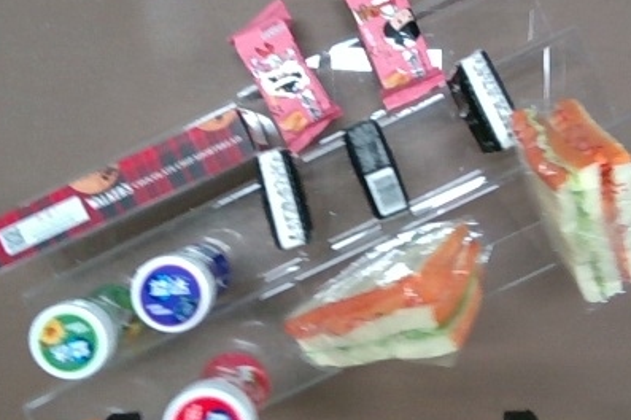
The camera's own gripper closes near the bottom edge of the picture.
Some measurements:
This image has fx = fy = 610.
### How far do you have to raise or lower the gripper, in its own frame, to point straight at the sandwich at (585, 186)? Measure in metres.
up: 0.040

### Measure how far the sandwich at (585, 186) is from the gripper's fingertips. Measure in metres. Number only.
0.243

